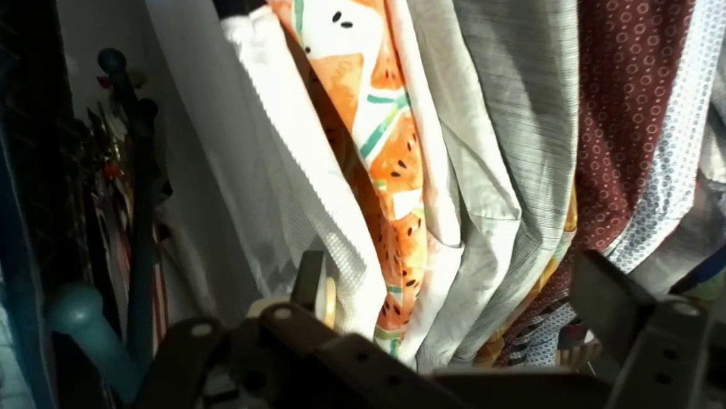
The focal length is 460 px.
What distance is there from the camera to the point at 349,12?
0.790 ft

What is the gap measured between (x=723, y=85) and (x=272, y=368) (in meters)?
0.386

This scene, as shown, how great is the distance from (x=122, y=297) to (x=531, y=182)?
45.4 cm

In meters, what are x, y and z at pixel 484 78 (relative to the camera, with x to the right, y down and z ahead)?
(0.073, -0.075, 0.276)

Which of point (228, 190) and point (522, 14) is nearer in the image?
point (522, 14)

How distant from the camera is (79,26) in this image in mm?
503

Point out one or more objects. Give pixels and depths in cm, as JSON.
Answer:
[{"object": "orange watermelon-print shirt", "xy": [398, 154], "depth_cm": 26.9}, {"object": "maroon dotted shirt", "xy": [629, 111], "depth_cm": 27.1}, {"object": "pale grey striped shirt", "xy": [526, 104], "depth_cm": 26.8}, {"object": "white textured garment", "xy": [327, 191], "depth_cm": 25.1}]

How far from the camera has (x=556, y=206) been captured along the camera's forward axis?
0.278 meters

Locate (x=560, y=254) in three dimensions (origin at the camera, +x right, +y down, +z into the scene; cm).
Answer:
(13.0, 3.3, 30.2)

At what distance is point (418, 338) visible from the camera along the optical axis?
352mm

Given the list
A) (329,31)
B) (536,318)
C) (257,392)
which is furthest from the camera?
(536,318)

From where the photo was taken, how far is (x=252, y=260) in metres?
0.394

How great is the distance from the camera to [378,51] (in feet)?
0.828

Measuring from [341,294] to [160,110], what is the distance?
0.394 metres

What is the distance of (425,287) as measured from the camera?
31.8 cm

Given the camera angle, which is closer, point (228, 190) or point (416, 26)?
point (416, 26)

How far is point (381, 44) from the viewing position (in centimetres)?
25.4

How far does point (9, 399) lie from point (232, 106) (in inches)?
9.35
